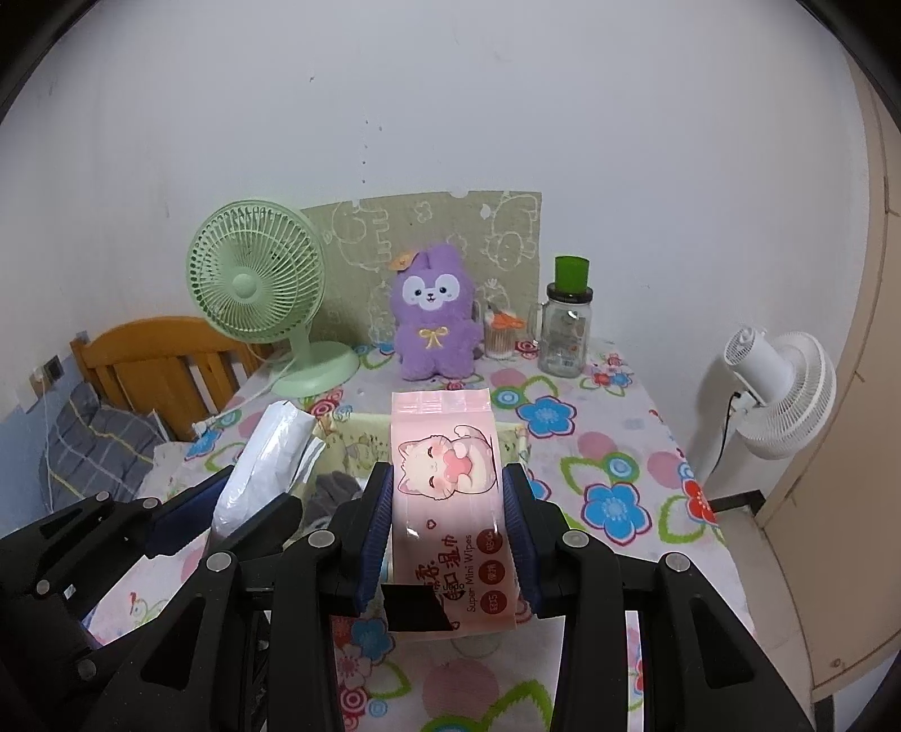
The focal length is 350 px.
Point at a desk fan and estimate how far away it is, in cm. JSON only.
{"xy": [259, 282], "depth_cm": 38.7}
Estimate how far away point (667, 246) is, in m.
0.526
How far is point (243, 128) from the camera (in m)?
0.435
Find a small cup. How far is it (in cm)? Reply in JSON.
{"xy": [500, 333], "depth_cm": 56.7}
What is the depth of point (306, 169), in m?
0.494
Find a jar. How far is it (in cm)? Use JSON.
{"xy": [566, 327], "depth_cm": 49.0}
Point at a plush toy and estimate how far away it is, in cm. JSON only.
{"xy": [434, 316], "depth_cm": 52.1}
